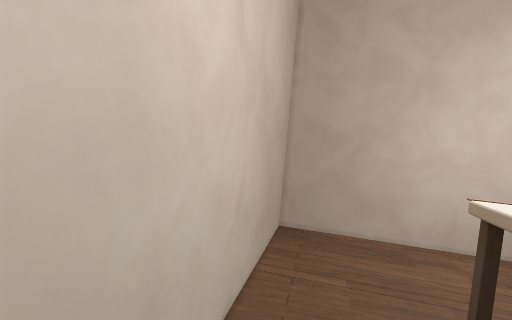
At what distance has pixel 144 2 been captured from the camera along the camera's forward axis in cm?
62.7

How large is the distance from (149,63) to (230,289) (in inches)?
51.00

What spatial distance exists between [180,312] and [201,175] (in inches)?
18.96

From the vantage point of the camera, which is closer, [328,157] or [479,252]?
[479,252]

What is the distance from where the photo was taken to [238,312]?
1530 millimetres

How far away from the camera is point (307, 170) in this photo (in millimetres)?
3133

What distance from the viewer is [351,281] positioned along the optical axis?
2.00 meters

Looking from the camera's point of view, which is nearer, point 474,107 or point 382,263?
point 382,263

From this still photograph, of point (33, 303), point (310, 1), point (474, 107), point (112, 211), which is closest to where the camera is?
point (33, 303)

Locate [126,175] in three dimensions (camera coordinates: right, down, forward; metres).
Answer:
(-0.294, 0.035, 0.625)

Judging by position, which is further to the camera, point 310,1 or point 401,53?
point 310,1

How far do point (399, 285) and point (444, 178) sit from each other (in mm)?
1391

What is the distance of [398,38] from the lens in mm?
2854

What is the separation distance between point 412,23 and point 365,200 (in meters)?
1.89

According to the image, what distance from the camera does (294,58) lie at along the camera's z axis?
3.12 m

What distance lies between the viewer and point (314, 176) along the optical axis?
3.12 meters

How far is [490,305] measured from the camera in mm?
1105

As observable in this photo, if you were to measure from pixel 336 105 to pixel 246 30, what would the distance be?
6.271ft

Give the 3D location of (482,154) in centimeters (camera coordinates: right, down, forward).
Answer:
(223.8, -5.4, 271.7)

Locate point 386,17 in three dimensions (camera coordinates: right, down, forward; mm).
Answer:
(1364, -1489, 2874)

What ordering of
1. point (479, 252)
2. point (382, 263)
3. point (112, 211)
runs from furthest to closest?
point (382, 263)
point (479, 252)
point (112, 211)

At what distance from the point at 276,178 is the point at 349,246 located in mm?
992

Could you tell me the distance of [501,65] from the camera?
2649 mm
